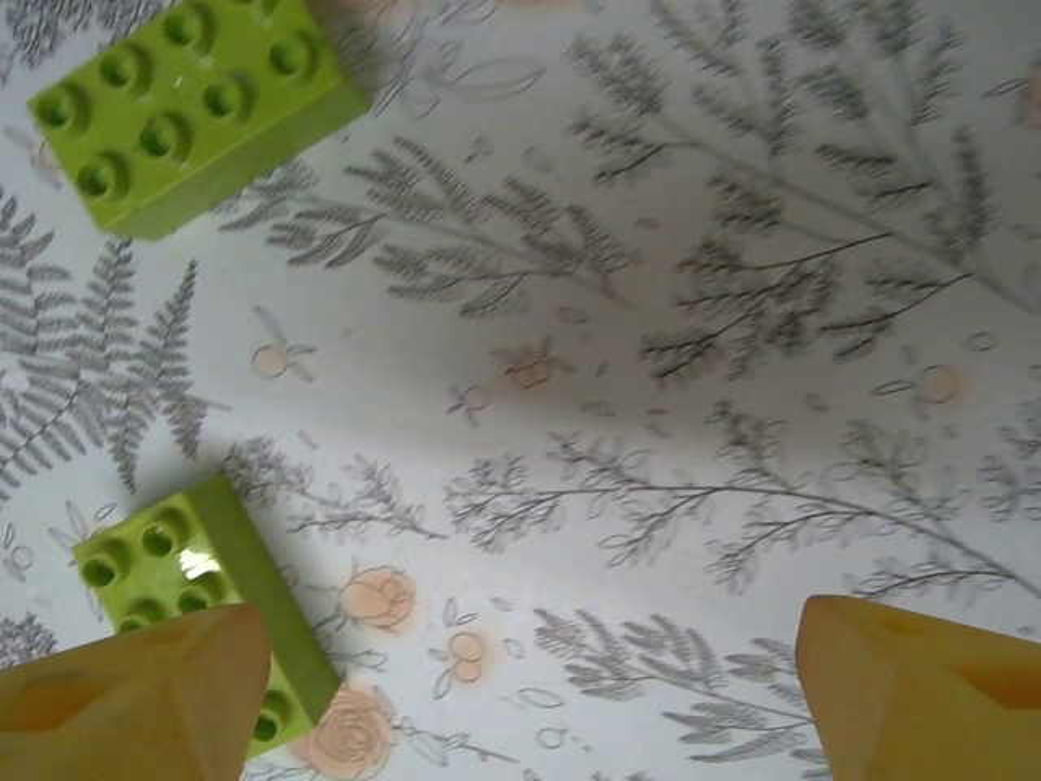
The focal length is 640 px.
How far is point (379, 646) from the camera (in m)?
0.163
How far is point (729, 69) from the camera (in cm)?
14.3
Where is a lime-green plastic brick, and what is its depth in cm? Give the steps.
Location: (222, 88)
Edges: (72, 181), (319, 27)
Size in pixels = sqrt((319 - 72)**2 + (181 - 27)**2) = 291 px
Actual size ~ 6.2 cm
Depth = focal length * actual size / size in pixels = 640 * 6.2 / 291 = 13.6 cm
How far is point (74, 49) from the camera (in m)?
0.152
